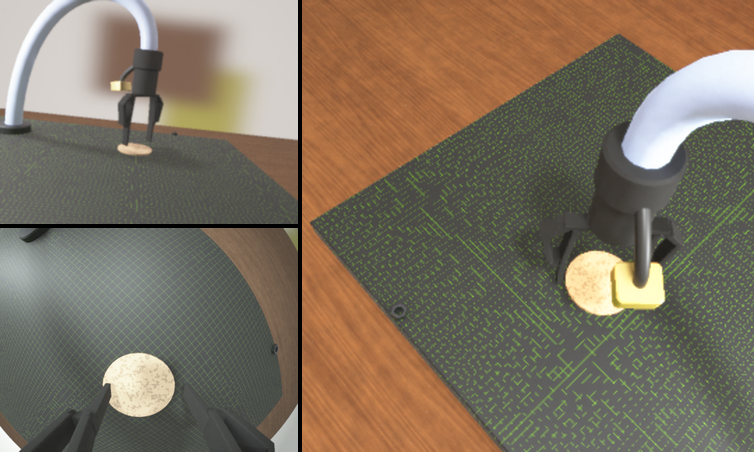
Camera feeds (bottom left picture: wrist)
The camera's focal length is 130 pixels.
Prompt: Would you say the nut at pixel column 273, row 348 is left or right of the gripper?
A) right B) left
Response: A

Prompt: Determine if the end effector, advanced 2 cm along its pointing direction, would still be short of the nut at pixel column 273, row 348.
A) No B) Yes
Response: A

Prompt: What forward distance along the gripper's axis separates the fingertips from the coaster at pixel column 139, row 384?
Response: 1.2 cm

